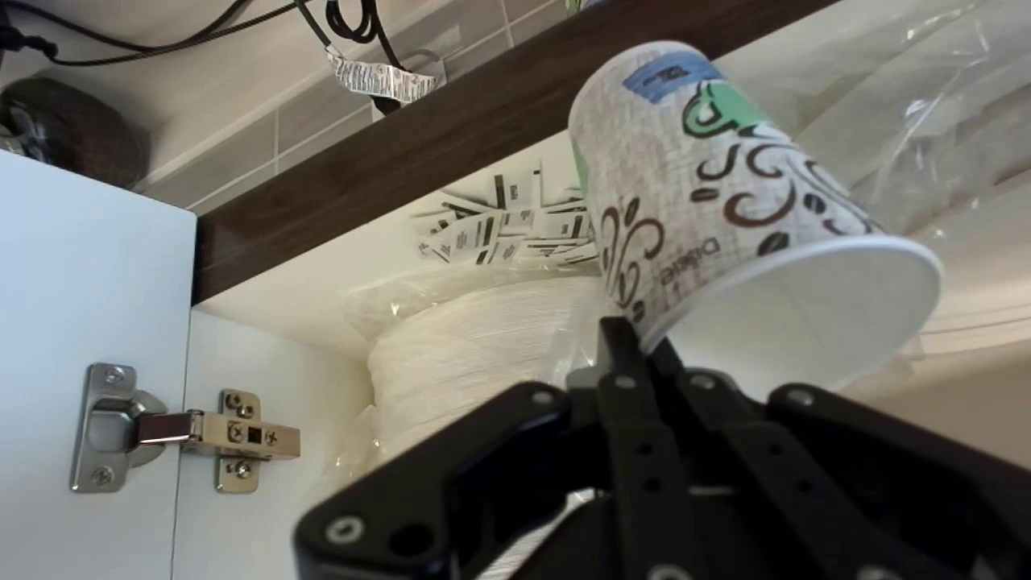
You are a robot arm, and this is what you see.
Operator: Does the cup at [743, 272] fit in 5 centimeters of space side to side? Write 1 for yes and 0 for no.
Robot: 0
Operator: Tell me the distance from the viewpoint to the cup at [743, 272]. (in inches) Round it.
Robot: 5
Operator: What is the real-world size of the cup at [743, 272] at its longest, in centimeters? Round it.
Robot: 13
